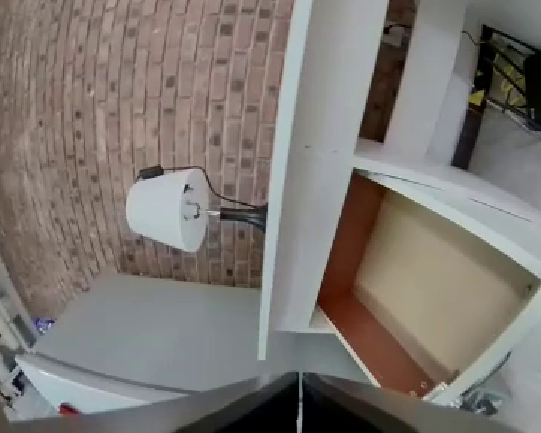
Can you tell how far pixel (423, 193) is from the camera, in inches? About 8.4 in
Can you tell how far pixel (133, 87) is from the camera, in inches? About 30.4 in
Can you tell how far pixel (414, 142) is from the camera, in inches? About 24.4 in
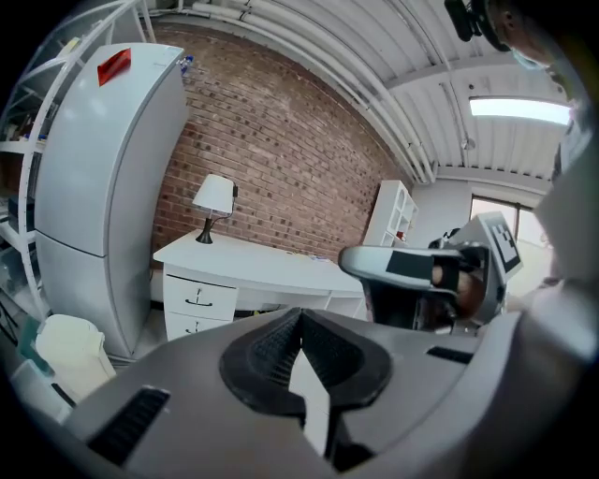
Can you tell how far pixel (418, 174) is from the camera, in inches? About 80.6 in
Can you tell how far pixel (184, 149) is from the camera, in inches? About 29.3 in
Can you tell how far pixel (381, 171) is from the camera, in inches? About 70.2 in
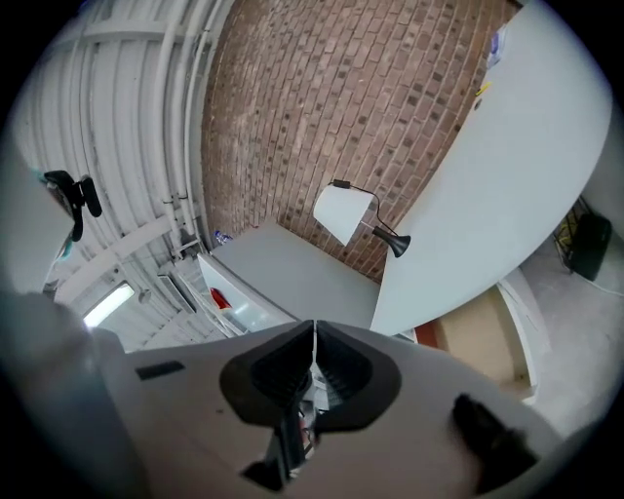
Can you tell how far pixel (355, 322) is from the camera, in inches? About 26.7 in
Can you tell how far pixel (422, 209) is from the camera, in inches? About 20.4 in
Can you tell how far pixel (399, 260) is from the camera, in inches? About 20.3 in
